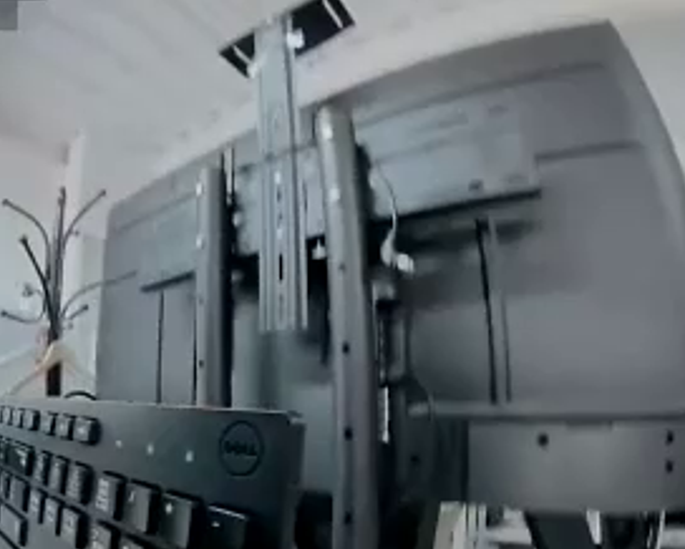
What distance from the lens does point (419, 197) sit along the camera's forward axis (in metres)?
0.488

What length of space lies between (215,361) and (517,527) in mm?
2685

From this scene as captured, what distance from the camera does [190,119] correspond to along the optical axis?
243.0 centimetres

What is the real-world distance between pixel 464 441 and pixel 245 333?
36.1cm

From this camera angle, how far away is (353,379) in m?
0.403

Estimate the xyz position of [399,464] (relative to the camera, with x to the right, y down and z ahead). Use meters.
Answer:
(0.083, 0.237, 0.457)

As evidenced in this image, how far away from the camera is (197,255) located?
1.815ft

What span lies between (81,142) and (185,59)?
895 millimetres

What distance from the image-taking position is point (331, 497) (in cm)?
45.0

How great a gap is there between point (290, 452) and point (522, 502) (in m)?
0.416

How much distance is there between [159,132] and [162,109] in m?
0.224

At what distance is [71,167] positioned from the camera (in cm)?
214.1

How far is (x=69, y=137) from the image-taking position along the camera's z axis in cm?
222.0

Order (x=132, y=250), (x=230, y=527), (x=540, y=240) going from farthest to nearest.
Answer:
(x=132, y=250), (x=540, y=240), (x=230, y=527)

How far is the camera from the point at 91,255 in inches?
81.30

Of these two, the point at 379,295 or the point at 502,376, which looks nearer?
the point at 502,376

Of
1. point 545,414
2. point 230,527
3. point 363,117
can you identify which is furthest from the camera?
point 363,117

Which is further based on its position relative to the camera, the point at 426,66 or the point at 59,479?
the point at 426,66

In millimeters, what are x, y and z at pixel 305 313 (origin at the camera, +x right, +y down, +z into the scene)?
(-46, 49, 497)

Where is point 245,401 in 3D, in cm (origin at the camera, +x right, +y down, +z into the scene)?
(-14.6, 19.4, 55.1)

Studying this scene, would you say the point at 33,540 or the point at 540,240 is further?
the point at 540,240

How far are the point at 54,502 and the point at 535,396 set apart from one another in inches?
19.01

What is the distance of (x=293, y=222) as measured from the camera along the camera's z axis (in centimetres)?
54.8
